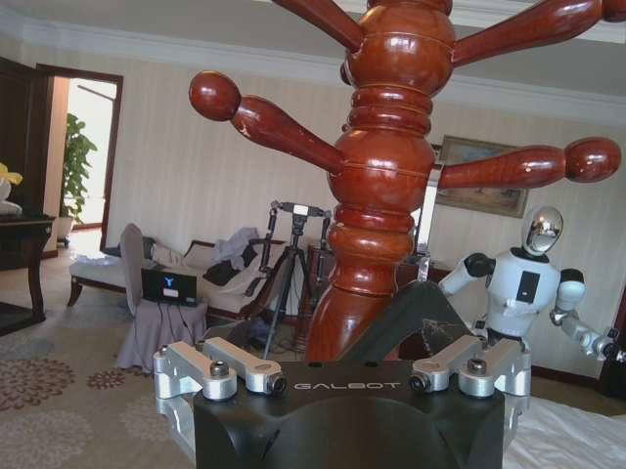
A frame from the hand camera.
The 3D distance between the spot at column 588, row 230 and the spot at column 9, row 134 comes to 544cm.
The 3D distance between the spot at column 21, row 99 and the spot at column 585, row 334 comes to 488cm.
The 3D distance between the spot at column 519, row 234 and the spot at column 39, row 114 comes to 482cm.
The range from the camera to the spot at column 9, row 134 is 369cm.
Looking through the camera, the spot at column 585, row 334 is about 168cm away.
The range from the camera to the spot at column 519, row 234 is 341cm.
